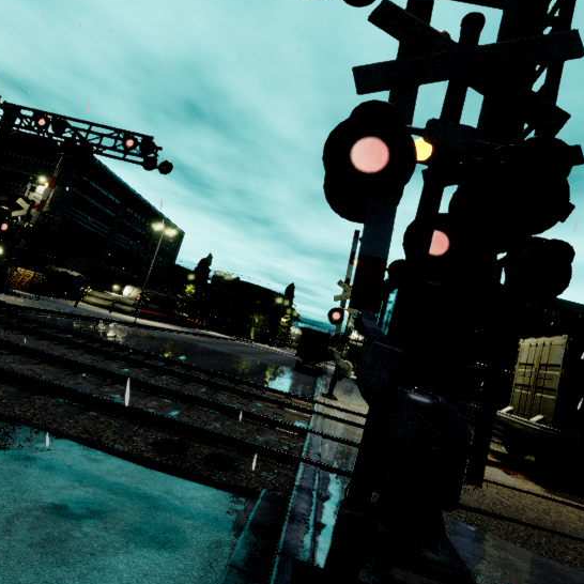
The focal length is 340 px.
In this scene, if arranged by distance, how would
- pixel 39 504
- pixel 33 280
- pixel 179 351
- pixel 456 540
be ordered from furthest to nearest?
pixel 33 280
pixel 179 351
pixel 456 540
pixel 39 504

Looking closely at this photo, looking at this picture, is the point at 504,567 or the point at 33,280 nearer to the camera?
the point at 504,567

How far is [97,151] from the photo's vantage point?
16510mm

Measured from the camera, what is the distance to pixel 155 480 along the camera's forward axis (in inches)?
168

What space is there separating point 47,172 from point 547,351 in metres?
43.3

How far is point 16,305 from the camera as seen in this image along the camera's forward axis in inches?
696

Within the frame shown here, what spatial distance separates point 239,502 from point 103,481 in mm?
1577

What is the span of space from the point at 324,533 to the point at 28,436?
13.0ft

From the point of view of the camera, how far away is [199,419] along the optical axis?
6926 mm

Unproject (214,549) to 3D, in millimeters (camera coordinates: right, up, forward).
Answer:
(-727, -2455, 3248)

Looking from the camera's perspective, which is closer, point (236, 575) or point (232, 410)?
point (236, 575)

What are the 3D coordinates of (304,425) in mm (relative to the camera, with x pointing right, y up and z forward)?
(360, -3570, 9044)

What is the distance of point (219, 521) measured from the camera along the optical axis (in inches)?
147

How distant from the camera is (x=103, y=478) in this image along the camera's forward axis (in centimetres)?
403

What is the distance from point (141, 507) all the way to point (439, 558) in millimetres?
3123

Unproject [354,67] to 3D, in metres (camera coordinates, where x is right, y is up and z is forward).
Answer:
(0.56, 1.96, 3.03)

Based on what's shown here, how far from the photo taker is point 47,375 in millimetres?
7333

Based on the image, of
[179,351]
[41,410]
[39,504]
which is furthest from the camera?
[179,351]

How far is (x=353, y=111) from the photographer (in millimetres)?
2551

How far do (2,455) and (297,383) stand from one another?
1598 cm

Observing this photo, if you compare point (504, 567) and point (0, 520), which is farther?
point (504, 567)

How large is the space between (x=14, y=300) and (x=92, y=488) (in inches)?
826

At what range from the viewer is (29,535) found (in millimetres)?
2883
